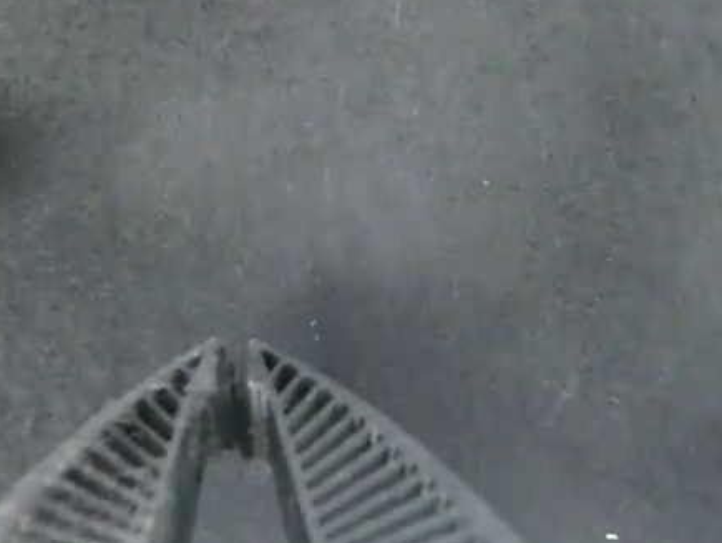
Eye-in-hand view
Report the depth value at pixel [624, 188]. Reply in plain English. 19.0cm or so.
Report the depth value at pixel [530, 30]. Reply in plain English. 19.3cm or so.
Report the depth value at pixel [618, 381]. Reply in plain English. 18.1cm or so.
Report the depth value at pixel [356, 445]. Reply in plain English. 10.7cm or so.
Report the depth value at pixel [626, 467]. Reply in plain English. 17.7cm or so.
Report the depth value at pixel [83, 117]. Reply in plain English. 16.9cm or so.
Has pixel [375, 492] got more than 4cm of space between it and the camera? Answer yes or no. yes
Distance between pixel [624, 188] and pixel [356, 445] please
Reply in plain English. They're about 11.4cm apart.
